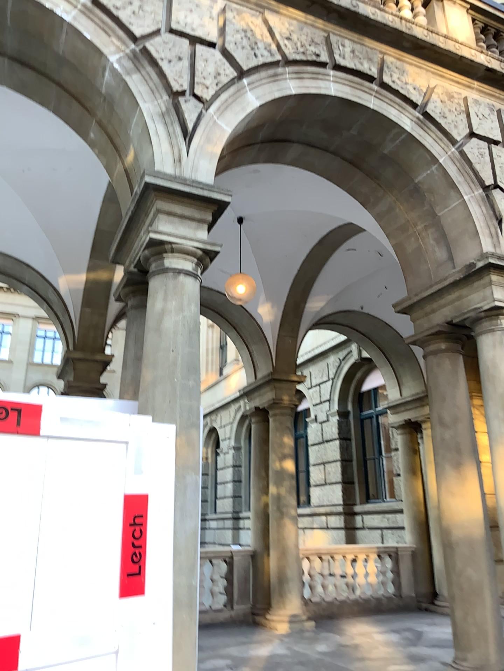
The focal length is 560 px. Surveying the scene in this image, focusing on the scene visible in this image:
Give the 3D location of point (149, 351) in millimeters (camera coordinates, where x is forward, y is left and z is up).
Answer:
(3547, 643, -145)

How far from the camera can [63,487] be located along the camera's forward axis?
106 inches

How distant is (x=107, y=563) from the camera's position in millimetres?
2771

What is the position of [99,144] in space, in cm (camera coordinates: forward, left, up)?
(474, 128, 157)

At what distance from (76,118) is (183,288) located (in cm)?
210

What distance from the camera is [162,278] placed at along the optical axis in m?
3.79

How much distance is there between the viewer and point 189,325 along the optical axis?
3580 millimetres

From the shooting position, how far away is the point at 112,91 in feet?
13.5

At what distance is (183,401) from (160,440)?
343 mm

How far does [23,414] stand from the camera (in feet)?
8.66

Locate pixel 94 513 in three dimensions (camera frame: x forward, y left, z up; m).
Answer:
(2.78, 0.78, -0.92)

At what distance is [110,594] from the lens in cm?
274

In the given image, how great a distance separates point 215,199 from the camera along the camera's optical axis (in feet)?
12.6

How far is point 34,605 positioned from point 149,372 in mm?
1427

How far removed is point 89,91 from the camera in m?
4.37
